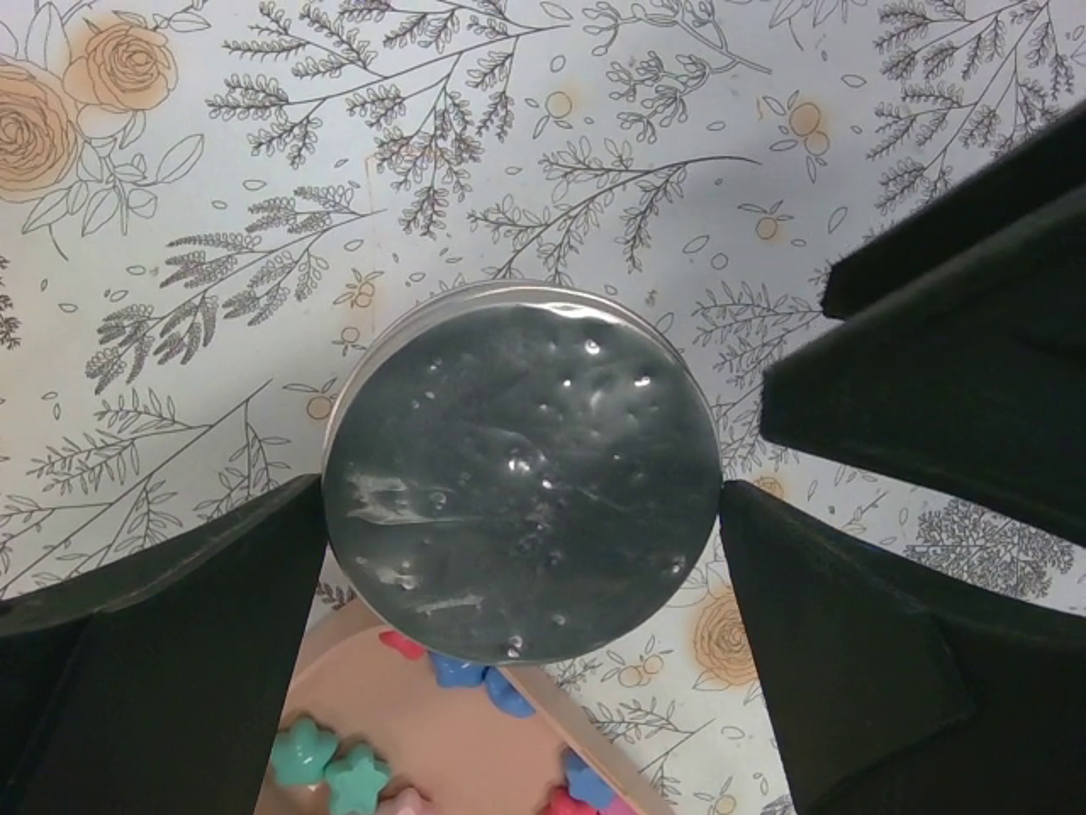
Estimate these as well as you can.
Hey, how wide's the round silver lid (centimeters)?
roughly 8.2 centimetres
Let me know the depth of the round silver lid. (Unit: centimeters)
13.5 centimetres or so.
